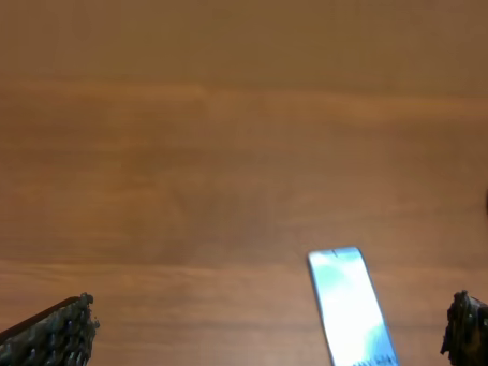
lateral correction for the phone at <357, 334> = Right
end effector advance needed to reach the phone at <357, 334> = 23 centimetres
